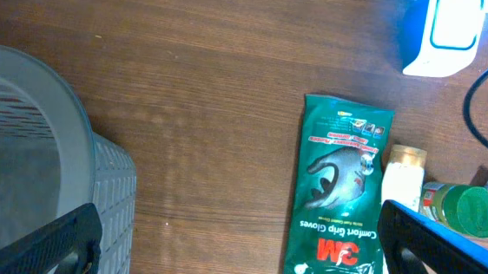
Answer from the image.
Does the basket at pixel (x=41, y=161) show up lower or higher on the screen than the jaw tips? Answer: Higher
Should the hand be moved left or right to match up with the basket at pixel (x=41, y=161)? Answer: Left
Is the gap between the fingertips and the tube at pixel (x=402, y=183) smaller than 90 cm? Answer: Yes
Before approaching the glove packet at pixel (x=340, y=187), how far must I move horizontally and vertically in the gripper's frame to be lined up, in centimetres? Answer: Right by 14.8 cm; down by 20.4 cm
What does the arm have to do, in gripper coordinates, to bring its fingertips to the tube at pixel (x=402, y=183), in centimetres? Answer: Right by 23.7 cm; down by 19.5 cm; forward by 25.8 cm
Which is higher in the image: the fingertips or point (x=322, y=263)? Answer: The fingertips
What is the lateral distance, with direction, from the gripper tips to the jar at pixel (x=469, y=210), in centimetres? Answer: Right by 30.0 cm
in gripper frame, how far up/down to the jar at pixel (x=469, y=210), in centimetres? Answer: Down by 19.7 cm
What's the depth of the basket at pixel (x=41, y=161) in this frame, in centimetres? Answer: Around 39.8 cm
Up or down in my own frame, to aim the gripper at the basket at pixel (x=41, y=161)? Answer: Down
